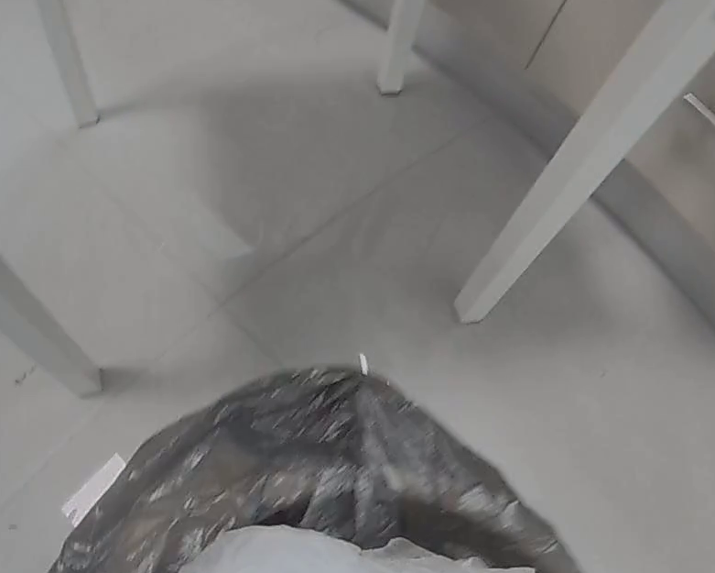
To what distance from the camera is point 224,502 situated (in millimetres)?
141

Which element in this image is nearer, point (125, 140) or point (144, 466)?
point (144, 466)

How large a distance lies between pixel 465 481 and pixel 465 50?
2.086 feet

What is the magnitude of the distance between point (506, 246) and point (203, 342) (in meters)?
0.276

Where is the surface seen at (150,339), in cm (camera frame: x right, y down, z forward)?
(-19.0, 4.1, 42.2)

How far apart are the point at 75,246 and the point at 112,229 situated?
0.040 m

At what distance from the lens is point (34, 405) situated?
37.2cm

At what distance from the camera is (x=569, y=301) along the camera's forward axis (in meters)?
0.523

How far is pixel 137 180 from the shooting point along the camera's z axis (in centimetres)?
50.9

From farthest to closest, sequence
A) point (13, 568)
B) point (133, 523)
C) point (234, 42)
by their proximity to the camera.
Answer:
point (234, 42)
point (13, 568)
point (133, 523)

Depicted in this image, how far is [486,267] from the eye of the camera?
1.357 feet

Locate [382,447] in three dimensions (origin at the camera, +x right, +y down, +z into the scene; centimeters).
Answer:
(0.8, 5.4, 15.3)

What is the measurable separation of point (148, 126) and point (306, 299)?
0.295 m

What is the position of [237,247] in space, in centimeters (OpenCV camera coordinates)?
(-11.9, -4.2, 48.4)

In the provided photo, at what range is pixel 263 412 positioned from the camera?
169 mm

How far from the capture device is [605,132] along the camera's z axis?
10.26 inches

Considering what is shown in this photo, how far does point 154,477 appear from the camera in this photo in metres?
0.151

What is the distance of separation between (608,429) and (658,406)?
0.087 metres

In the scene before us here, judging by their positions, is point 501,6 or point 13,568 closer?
point 13,568

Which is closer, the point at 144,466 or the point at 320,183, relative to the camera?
the point at 144,466

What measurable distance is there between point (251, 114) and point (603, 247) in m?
0.462

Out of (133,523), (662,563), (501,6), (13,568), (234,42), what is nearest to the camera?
(133,523)

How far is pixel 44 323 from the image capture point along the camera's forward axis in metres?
0.288
